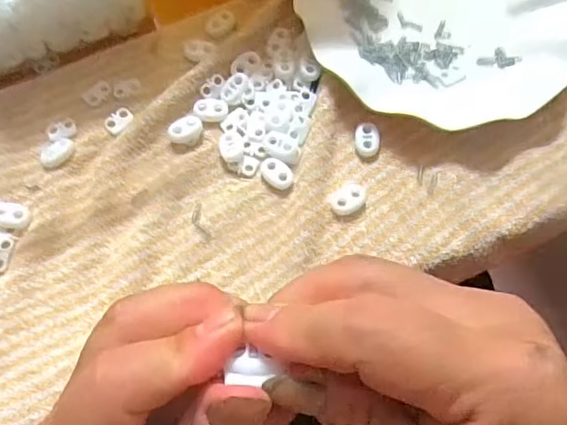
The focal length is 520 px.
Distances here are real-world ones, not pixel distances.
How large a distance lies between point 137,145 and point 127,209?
42 millimetres

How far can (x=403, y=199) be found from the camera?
31.8 centimetres

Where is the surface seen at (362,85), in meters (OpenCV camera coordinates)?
(0.050, -0.081, 0.330)

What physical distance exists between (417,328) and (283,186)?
0.654ft

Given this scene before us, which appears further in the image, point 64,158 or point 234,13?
point 234,13

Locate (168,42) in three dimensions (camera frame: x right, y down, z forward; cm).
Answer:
(-8.0, -11.8, 35.9)

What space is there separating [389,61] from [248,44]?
0.10 metres

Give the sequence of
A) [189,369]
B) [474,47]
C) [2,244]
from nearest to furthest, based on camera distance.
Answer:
[189,369], [2,244], [474,47]

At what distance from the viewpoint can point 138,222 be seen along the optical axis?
30.7 cm

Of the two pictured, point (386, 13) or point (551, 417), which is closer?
point (551, 417)

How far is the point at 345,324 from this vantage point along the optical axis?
5.05 inches

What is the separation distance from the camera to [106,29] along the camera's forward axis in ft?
1.12

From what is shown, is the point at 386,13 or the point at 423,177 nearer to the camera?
the point at 423,177

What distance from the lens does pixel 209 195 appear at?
1.042ft

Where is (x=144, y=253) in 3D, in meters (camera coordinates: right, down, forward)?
(-0.081, 0.024, 0.300)

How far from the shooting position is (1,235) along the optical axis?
0.30 metres

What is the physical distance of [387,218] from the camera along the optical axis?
31.4 centimetres

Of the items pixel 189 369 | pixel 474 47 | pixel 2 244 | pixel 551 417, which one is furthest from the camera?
pixel 474 47

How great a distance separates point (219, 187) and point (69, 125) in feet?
0.35

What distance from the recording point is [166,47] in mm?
357

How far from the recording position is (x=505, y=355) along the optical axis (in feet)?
0.39

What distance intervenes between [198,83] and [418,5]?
167 millimetres
